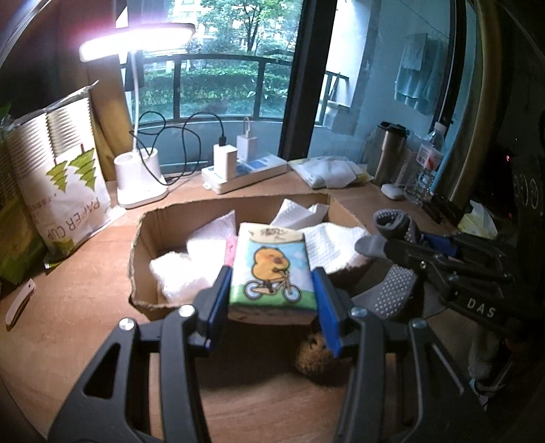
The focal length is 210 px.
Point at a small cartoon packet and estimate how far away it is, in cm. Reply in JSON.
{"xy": [271, 282], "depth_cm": 10.5}
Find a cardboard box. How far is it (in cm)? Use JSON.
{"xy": [163, 229], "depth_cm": 23.9}
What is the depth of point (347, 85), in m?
1.805
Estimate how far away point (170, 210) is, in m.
0.231
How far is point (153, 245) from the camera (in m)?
0.234
